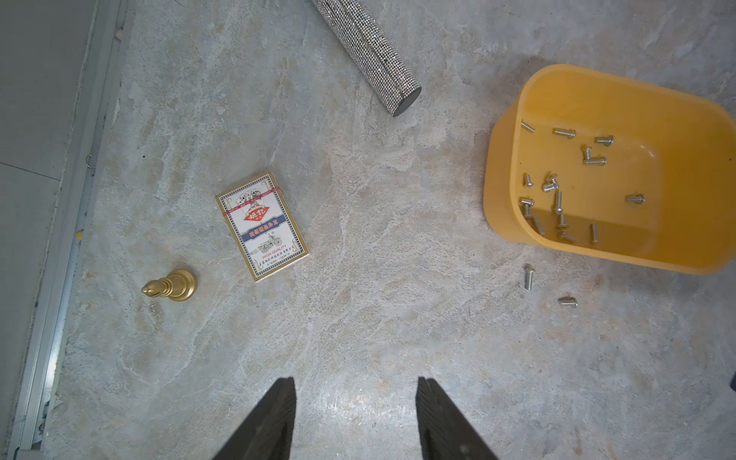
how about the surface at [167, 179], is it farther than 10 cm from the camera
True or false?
True
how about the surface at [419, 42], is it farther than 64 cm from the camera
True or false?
False
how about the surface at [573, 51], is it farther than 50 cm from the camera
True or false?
False
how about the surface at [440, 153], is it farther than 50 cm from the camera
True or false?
False
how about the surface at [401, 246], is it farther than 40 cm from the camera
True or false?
False
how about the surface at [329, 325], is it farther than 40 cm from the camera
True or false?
False
